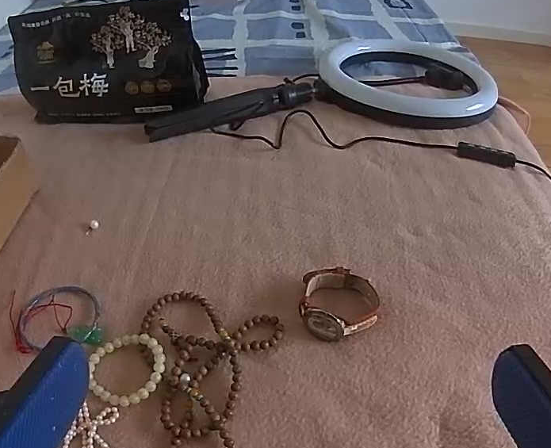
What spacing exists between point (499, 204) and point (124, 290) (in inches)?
14.35

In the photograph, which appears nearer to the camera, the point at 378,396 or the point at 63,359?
the point at 63,359

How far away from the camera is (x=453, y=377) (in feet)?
1.056

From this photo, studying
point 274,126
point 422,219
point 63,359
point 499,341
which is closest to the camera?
point 63,359

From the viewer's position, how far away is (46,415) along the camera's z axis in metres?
0.090

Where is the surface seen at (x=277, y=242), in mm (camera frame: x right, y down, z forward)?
(1, 16, 425)

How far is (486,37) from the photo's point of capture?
1663 millimetres

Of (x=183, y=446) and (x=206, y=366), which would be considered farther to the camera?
(x=206, y=366)

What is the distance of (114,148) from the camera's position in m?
0.538

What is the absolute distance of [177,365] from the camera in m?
0.328

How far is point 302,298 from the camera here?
0.358m

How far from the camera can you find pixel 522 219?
441mm

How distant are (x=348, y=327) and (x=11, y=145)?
37.4 centimetres

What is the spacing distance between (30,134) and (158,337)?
370 mm

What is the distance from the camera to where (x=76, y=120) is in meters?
0.581

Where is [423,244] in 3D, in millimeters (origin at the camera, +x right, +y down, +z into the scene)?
(131, 19, 418)

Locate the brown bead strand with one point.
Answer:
(196, 386)

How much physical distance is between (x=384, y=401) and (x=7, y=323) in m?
0.299
